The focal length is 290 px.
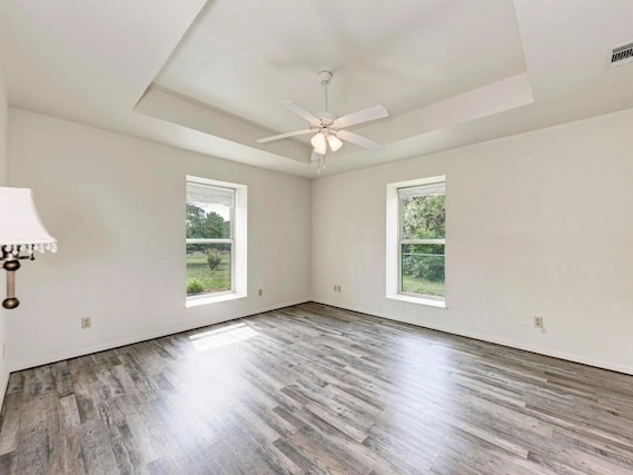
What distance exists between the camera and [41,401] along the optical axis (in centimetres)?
232

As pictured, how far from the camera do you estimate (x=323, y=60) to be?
2.43 metres

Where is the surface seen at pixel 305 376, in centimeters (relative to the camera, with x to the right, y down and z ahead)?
(-9, 125, 266)

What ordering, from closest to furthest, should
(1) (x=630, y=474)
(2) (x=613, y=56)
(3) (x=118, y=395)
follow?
(1) (x=630, y=474)
(2) (x=613, y=56)
(3) (x=118, y=395)

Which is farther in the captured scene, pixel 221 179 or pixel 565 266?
pixel 221 179

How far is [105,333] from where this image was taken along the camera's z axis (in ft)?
10.9

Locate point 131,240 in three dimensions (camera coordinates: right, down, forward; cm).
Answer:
(-212, 4, 351)

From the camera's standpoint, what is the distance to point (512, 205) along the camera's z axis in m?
3.28

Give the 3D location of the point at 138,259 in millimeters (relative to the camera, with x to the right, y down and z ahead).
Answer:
(-2079, 264, 3570)

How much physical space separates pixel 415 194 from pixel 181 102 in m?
3.26

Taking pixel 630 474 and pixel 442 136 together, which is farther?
pixel 442 136

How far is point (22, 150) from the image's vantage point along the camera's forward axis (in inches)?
114

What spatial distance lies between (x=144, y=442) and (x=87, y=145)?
2.93m

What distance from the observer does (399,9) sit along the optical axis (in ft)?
6.18

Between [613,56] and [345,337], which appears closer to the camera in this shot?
[613,56]

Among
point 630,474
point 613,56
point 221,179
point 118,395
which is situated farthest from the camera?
point 221,179

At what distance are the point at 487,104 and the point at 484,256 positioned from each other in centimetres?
173

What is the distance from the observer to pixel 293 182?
17.4 feet

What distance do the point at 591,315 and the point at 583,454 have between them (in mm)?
1694

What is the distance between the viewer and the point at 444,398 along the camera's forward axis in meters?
2.25

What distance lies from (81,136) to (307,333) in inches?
131

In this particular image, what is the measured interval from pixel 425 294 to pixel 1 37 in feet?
15.7

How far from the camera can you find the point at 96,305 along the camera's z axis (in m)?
3.28
